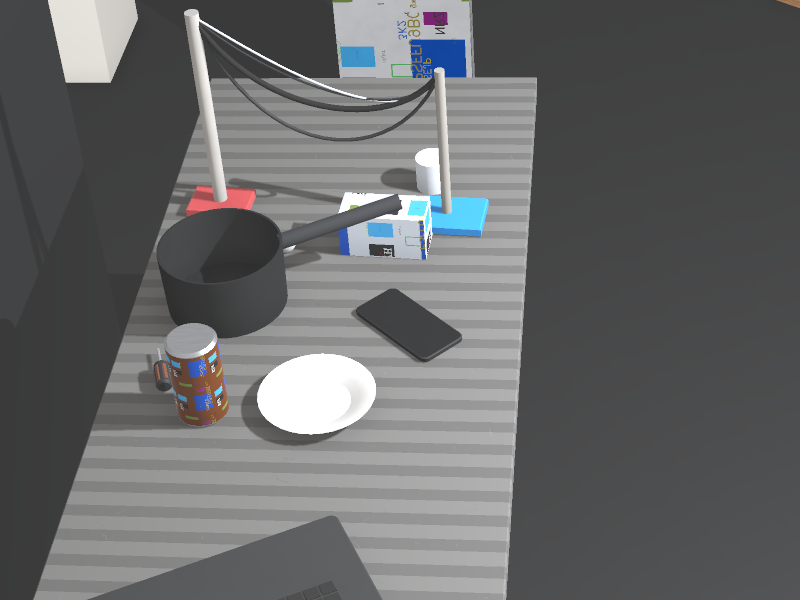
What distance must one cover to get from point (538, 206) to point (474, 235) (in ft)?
4.722

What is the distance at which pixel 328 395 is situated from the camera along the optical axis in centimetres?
214.7

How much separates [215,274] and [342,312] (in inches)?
8.00

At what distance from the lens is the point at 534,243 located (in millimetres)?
3705

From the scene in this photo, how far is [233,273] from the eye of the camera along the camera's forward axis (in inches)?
92.81

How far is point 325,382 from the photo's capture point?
7.109 ft

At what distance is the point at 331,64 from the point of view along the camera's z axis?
4.350 m

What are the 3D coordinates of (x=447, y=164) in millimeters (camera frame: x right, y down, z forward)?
(67, -190, 2364)

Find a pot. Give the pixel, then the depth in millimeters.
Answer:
(237, 256), 2370 millimeters

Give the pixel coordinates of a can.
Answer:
(196, 374)

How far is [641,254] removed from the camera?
365.1cm

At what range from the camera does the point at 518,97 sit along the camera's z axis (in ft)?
8.769

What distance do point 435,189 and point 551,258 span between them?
47.99 inches

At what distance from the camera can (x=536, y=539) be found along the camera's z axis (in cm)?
302.5

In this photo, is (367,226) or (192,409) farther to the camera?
(367,226)

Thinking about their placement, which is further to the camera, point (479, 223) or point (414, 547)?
point (479, 223)

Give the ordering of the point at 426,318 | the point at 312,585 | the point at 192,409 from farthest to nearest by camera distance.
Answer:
the point at 426,318, the point at 192,409, the point at 312,585

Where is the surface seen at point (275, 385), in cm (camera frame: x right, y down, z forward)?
(-16.0, 11.0, 215.5)

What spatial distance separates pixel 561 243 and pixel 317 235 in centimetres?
150.4
